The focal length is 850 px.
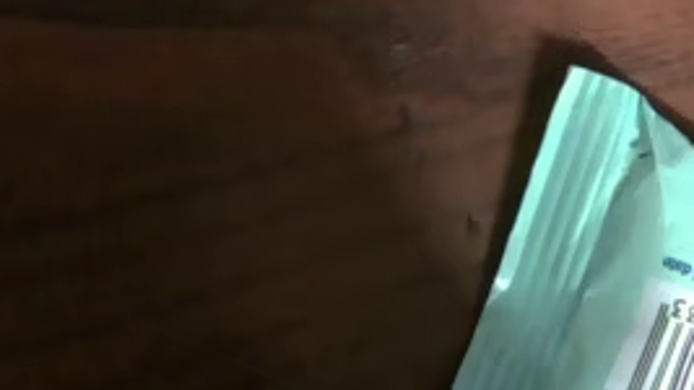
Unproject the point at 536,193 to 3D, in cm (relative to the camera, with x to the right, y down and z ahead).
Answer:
(2.2, 0.0, 9.5)

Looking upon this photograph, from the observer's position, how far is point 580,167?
0.095 m

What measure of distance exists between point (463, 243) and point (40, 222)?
4.3cm

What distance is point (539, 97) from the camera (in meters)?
0.096

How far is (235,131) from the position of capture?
86mm

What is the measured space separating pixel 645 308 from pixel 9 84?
0.069 metres

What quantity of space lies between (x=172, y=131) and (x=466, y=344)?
0.128 ft

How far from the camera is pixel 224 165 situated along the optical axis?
0.086m

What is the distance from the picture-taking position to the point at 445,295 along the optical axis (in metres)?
0.094

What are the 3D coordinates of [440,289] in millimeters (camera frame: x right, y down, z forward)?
(11, 11, 94)

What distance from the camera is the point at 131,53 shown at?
0.083m

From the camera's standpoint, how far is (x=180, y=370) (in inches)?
3.39

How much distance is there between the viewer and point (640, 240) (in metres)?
0.095

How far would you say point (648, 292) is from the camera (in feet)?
0.308

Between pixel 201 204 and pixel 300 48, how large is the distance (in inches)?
0.71

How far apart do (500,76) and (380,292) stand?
2.7 cm

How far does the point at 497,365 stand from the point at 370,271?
0.73 inches

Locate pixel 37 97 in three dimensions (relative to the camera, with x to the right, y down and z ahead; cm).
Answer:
(-2.7, -0.8, 8.1)
